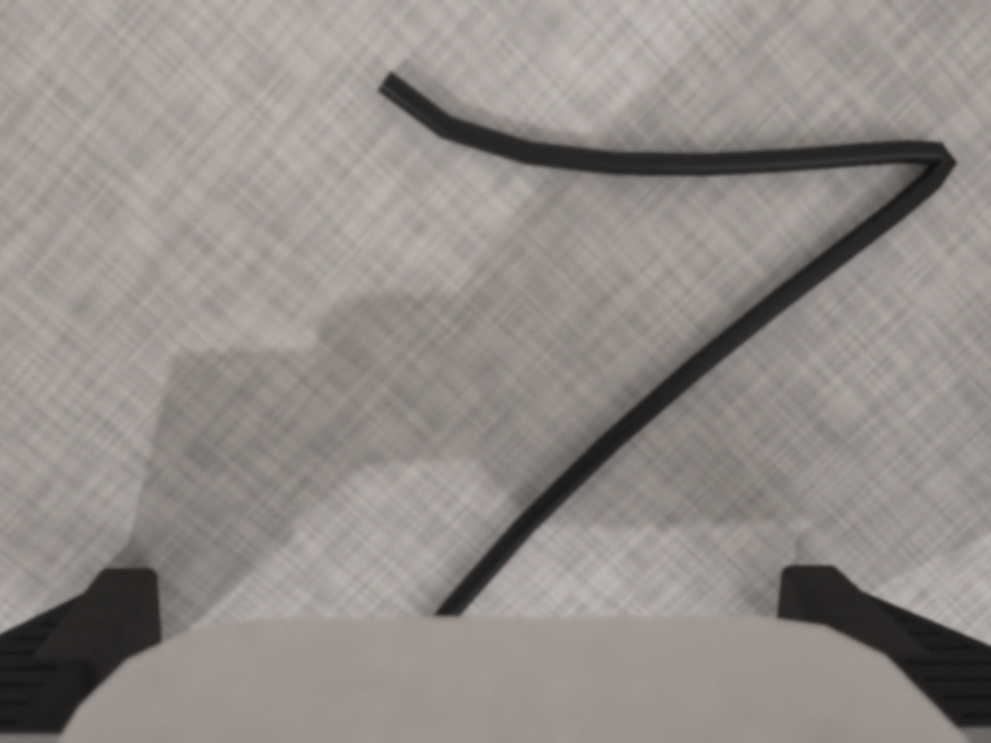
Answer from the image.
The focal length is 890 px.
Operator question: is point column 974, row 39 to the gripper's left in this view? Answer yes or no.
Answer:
no
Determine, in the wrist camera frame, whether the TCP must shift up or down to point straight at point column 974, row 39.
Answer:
up
